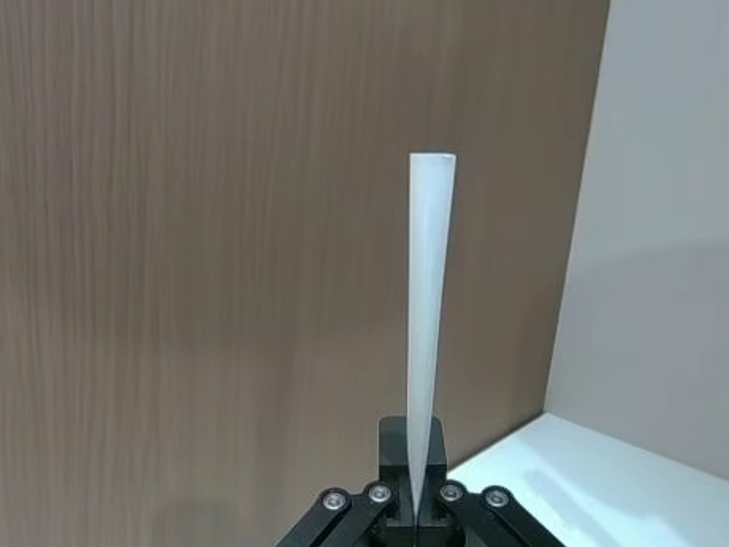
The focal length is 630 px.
The 3D distance between point (54, 248) and the straw at pixel (427, 313) comes to 22.3 cm.
Along the camera's viewing axis, the straw at pixel (427, 313) is 14.9 cm out.
Point (492, 302) is at a depth of 65.9 cm.
In camera coordinates, point (54, 248) has a depth of 30.1 cm.
The camera is separated from point (2, 340) by 29.3 cm.
Looking at point (533, 387) and point (498, 283), the camera sits closer to point (498, 283).
